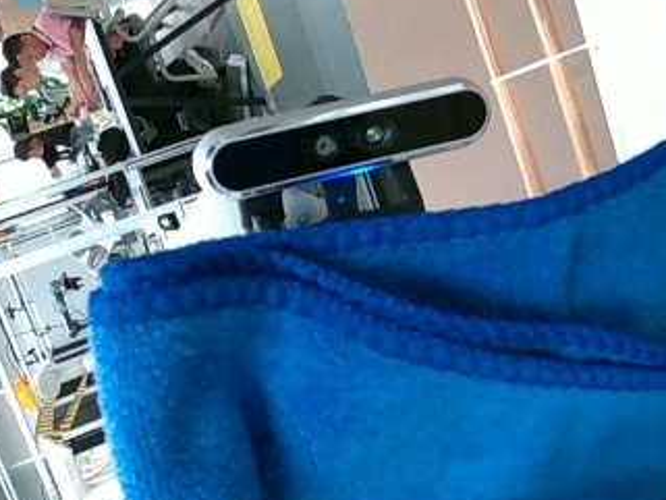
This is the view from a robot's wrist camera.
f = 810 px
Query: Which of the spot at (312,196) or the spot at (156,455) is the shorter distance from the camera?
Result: spot at (156,455)
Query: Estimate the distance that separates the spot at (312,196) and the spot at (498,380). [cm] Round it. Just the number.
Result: 13
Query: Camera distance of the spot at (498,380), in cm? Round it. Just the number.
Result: 15
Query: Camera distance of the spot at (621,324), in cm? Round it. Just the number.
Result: 17
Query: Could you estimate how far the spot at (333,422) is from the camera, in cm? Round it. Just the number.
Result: 15
